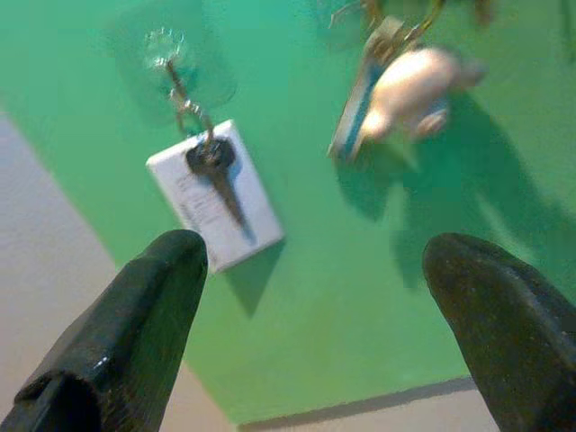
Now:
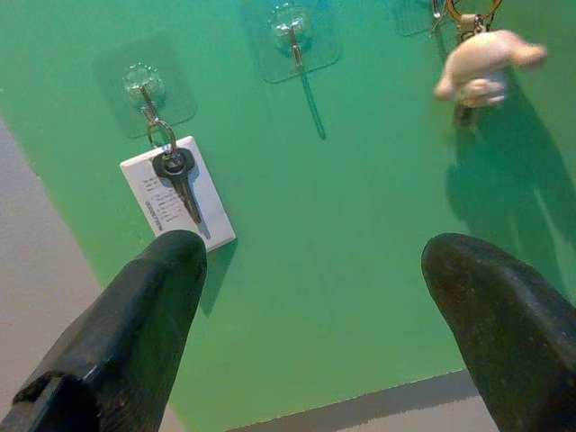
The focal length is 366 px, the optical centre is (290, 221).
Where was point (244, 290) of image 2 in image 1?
[292, 290]
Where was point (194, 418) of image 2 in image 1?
[237, 408]
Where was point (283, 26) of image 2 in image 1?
out of view
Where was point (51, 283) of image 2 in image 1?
[79, 284]
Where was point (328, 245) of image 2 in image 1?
[391, 242]
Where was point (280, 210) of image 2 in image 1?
[337, 205]
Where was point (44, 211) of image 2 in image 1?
[62, 211]
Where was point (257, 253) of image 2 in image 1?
[309, 252]
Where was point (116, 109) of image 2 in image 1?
[137, 90]
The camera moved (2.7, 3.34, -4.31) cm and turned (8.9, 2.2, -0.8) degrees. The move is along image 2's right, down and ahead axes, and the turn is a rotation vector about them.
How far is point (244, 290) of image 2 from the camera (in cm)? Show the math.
Same point in image 1: (292, 290)
Lens distortion: small
Corrected for the turn = (292, 290) rotated by (-8.9, -2.2, 0.8) degrees = (276, 351)
Disparity in y = 351 - 290 = 61 px
Pixels from centre = 351 - 221 = 130 px
Depth = (focal length · move down - pixels from centre · move ahead) / disparity = (366 · 3.34 - 130 · (-4.31)) / 61 = (1222.44 - (-560.3)) / 61 = 1782.74 / 61 = 29.2 cm
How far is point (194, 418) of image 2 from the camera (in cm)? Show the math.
Same point in image 1: (237, 408)
Lens distortion: small
Corrected for the turn = (237, 408) rotated by (-8.9, -2.2, 0.8) degrees = (213, 487)
Disparity in y = 487 - 418 = 69 px
Pixels from centre = 487 - 221 = 266 px
Depth = (focal length · move down - pixels from centre · move ahead) / disparity = (366 · 3.34 - 266 · (-4.31)) / 69 = (1222.44 - (-1146.46)) / 69 = 2368.9 / 69 = 34.3 cm
